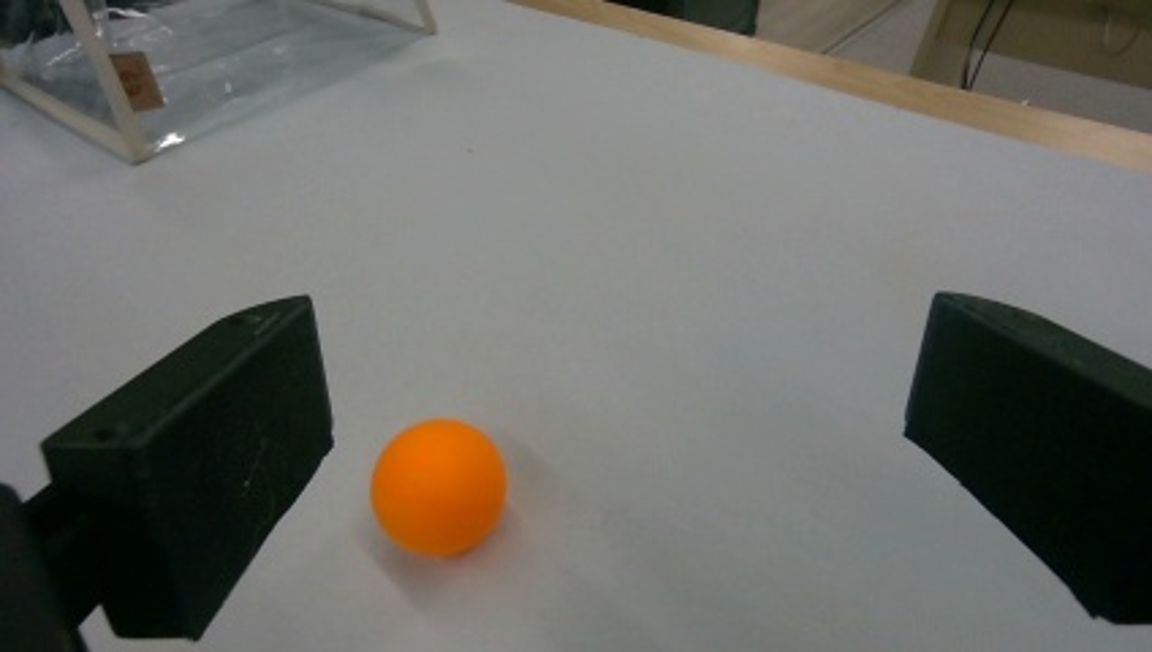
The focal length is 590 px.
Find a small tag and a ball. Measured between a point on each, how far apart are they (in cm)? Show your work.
Small tag: pixel (134, 80), depth ≈ 33.8 cm
Ball: pixel (438, 487), depth ≈ 16.4 cm
Offset in the image plane ≈ 28.5 cm
Depth offset = 33.8 - 16.4 = 17.4 cm
Total distance = √(offset in the image plane² + depth offset²) = √(28.5² + 17.4²) = 33.4 cm
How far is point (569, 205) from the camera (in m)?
0.31
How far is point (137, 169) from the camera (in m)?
0.35
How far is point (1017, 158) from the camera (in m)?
0.32
